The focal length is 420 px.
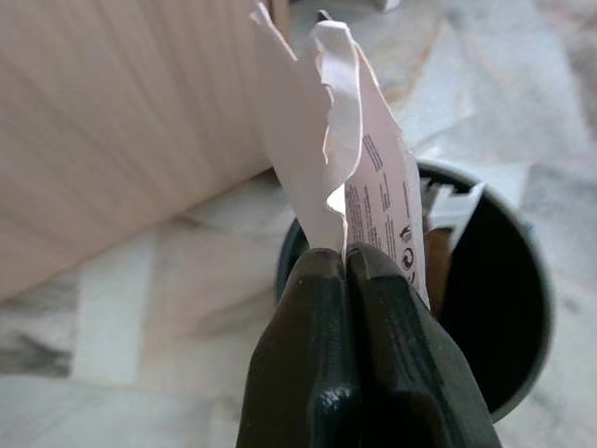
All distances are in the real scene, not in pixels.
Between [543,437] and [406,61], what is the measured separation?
2.438 feet

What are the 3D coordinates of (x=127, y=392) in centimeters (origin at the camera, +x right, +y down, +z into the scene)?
(-27.2, 26.8, 65.8)

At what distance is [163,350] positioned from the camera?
0.69 m

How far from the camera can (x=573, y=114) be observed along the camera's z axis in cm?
85.2

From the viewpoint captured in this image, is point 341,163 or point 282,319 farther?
point 341,163

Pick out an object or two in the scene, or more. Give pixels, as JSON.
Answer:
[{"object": "torn white paper wrapper", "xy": [358, 165]}]

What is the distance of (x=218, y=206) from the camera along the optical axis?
2.676 ft

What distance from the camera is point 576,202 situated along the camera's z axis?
0.80 meters

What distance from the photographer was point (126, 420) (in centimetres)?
64.4

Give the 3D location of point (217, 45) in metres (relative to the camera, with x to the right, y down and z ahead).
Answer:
(-0.078, -0.171, 0.400)

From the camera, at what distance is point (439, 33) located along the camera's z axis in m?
0.90

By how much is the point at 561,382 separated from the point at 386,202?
0.73 meters

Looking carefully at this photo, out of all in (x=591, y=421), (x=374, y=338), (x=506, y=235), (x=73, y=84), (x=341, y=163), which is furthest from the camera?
(x=591, y=421)

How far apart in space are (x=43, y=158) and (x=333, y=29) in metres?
0.40

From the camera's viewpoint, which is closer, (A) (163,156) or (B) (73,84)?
(B) (73,84)

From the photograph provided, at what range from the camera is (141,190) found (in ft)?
1.79

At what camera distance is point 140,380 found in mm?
666

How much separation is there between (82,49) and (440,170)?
1.210 feet
